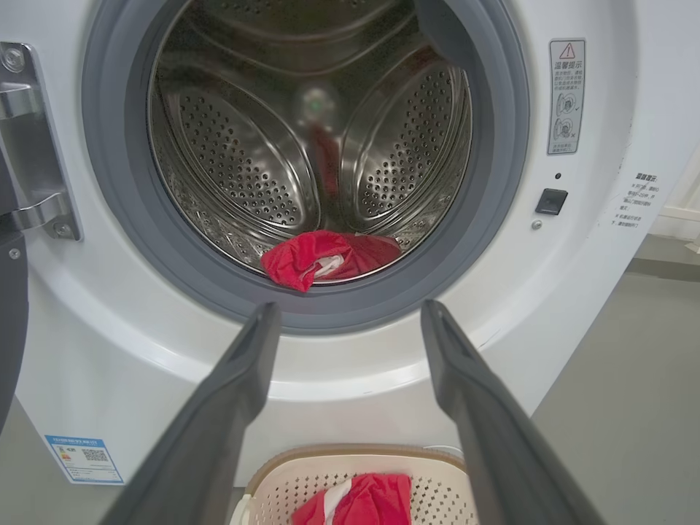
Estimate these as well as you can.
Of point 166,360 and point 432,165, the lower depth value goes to point 166,360.
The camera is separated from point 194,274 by 31.5 cm.
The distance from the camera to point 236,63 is 48.2 cm.
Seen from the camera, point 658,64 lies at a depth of 23.2 cm.
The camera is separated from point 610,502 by 53.5 cm.
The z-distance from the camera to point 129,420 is 38.4 cm.
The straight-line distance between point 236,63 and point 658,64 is 46.9 cm.
